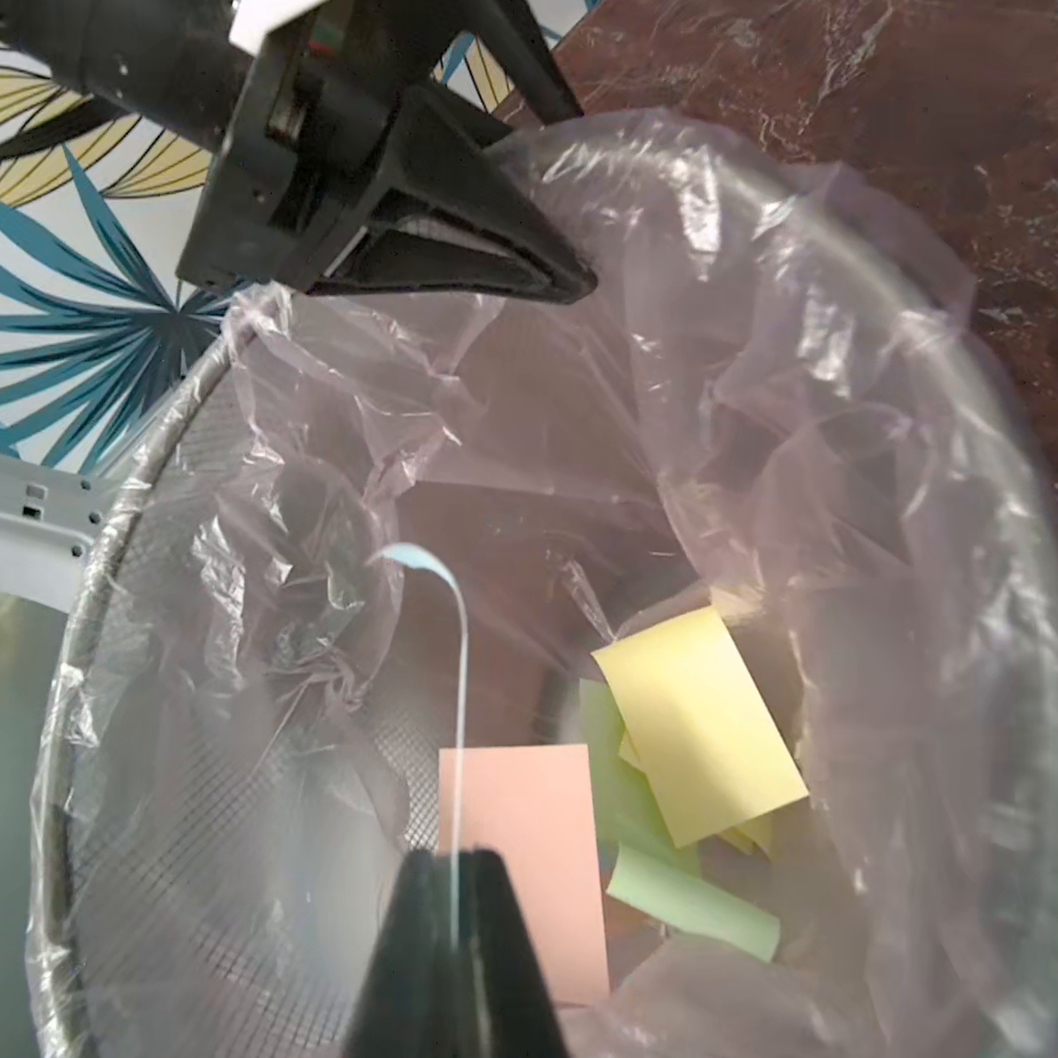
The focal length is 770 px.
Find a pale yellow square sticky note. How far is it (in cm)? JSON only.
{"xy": [706, 737], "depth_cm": 29.6}
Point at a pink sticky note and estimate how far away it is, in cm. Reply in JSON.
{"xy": [530, 804], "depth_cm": 25.7}
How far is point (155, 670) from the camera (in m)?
0.229
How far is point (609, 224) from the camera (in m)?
0.188
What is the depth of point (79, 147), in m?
0.583
